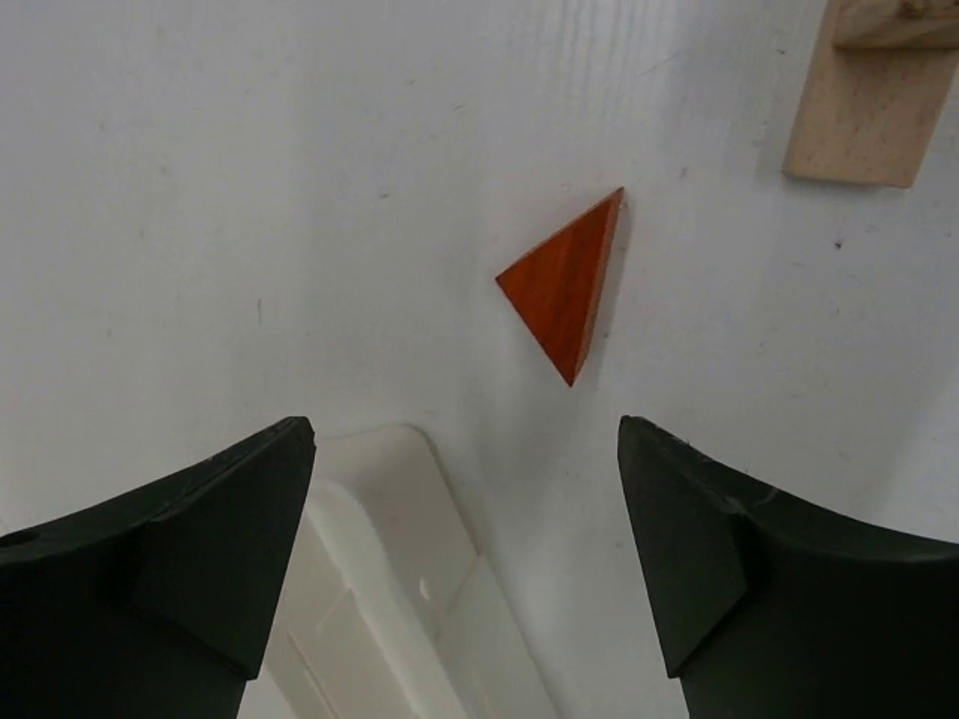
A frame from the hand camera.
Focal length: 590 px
**Question:** From the camera's viewpoint, on which side of the placed wood block located at <871, 105> is the red-brown triangular block located at <555, 283> located: left or right?
**Answer:** Left.

**Question:** If you packed items into a bag while scanning the picture left to right, would the placed wood block located at <871, 105> go in after the red-brown triangular block located at <555, 283>?
**Answer:** Yes.

